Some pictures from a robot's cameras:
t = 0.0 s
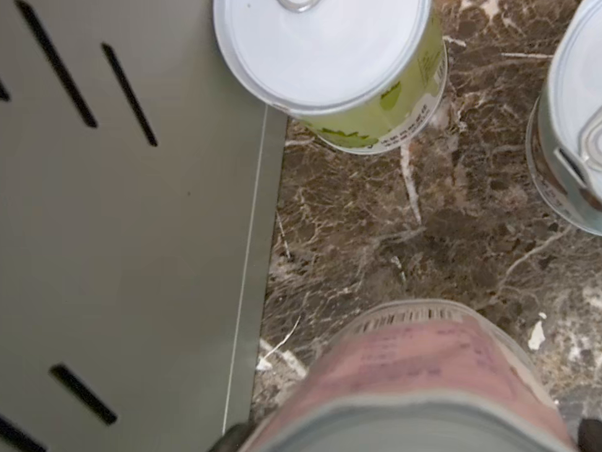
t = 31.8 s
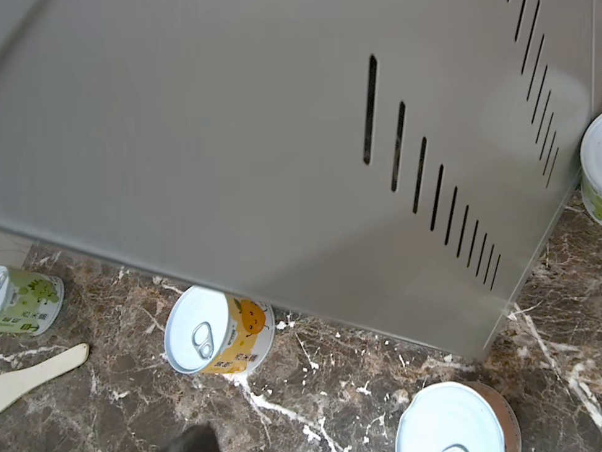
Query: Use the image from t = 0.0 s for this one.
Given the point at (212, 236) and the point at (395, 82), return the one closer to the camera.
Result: the point at (395, 82)
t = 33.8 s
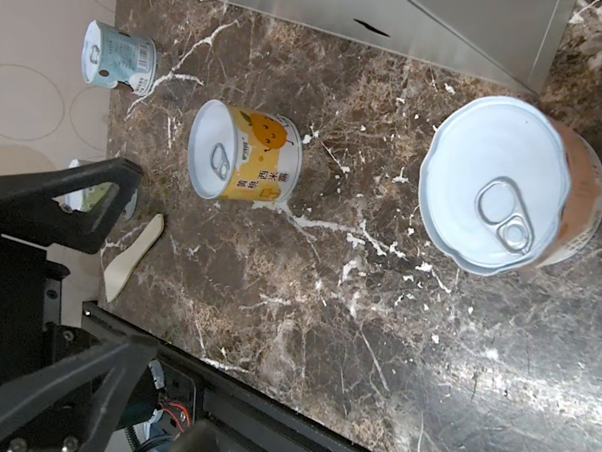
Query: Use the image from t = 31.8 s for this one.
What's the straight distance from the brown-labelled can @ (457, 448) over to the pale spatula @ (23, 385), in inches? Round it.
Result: 23 inches
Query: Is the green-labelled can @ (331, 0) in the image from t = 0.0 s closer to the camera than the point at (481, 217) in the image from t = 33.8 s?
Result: yes
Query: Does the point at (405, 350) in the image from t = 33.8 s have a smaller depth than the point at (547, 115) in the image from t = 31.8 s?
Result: no
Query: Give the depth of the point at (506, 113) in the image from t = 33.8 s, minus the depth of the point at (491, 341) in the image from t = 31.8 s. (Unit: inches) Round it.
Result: -6 inches
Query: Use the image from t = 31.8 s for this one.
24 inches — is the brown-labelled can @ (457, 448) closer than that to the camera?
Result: yes
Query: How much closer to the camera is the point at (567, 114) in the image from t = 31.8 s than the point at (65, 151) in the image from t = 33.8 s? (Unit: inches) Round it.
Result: 23 inches
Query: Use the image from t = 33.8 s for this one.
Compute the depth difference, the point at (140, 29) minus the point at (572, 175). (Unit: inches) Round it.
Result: 21 inches
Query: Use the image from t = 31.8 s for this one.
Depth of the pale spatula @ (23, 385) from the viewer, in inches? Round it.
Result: 26 inches
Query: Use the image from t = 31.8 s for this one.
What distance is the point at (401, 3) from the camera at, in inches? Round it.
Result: 4 inches
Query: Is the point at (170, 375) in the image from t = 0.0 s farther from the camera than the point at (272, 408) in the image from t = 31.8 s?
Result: no
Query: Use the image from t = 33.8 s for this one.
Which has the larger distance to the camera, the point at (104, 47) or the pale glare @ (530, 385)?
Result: the point at (104, 47)
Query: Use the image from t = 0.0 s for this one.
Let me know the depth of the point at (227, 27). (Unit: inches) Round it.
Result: 6 inches
